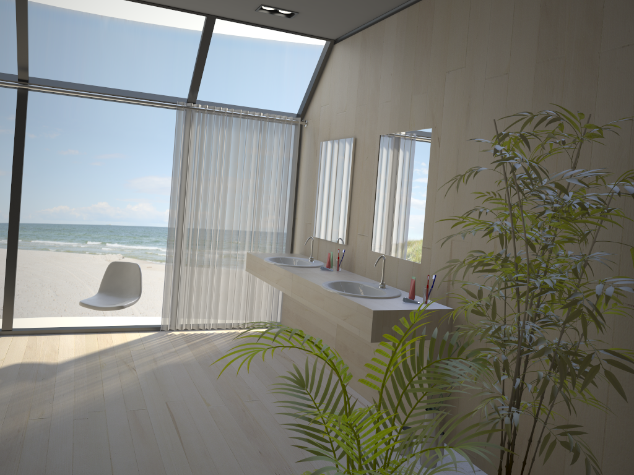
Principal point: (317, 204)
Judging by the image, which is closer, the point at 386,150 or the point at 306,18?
the point at 386,150

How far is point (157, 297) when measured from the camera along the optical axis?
48.9 ft

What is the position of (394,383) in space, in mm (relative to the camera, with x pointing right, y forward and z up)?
(254, 1803, -588)

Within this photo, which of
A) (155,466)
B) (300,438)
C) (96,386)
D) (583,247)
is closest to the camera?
(300,438)

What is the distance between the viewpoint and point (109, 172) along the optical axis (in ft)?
47.2

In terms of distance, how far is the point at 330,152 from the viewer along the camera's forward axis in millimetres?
4782

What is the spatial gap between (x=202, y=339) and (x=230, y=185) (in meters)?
1.42

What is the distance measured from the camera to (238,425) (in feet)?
10.4

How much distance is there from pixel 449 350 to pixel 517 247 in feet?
3.76

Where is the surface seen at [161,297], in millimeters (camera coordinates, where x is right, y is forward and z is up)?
(-4242, 14930, -2540)

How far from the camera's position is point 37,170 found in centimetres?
1372

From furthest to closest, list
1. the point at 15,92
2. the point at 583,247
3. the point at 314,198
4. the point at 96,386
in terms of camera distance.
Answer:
the point at 15,92 → the point at 314,198 → the point at 96,386 → the point at 583,247

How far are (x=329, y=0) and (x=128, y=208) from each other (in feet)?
39.3

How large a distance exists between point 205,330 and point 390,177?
2.47 meters

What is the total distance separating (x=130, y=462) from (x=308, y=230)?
9.34 ft

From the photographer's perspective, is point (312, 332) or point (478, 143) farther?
point (312, 332)

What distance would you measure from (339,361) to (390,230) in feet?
7.58

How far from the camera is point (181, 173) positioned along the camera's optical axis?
4.99 metres

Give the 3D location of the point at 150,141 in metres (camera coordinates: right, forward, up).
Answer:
(-4.47, 14.69, 1.68)

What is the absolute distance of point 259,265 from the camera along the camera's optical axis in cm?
478

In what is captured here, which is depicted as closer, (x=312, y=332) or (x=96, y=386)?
(x=96, y=386)

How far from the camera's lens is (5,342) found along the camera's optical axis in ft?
14.3

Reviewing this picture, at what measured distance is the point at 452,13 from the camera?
3341 millimetres
